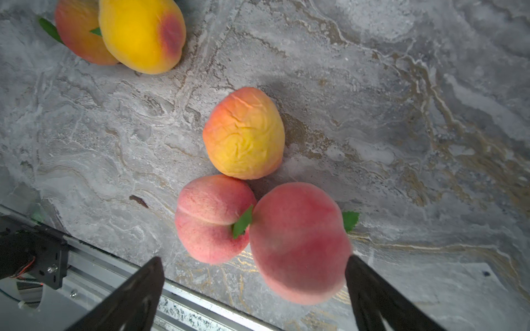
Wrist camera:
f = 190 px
Question: If you subtract the horizontal image position of the blushed orange peach seen at (76, 13) from that of the yellow peach seen at (243, 135), measured from the left edge, is the result positive?
Answer: Yes

Question: From the camera's view, which side of the orange-red peach seen at (301, 246) faces away from the blushed orange peach seen at (76, 13), left or right, so a sideways reach there won't hit the blushed orange peach seen at (76, 13)?
Answer: Right

Question: Would the blushed orange peach seen at (76, 13) lead if the yellow peach seen at (243, 135) and the blushed orange peach seen at (76, 13) got reeled in toward the camera together?
Answer: No

